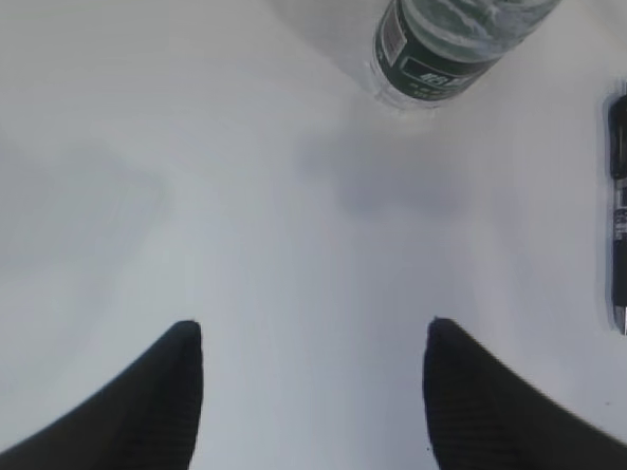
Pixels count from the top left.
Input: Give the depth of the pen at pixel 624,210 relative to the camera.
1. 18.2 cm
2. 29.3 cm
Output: 2.
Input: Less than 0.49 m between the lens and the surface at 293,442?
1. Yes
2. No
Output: 1.
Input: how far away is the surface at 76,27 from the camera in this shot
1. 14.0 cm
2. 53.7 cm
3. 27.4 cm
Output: 3.
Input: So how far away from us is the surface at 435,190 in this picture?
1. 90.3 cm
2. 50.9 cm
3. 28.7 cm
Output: 3.
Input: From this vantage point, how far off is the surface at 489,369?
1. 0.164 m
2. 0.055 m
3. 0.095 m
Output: 3.
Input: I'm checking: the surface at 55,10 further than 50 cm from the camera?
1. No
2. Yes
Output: 1.
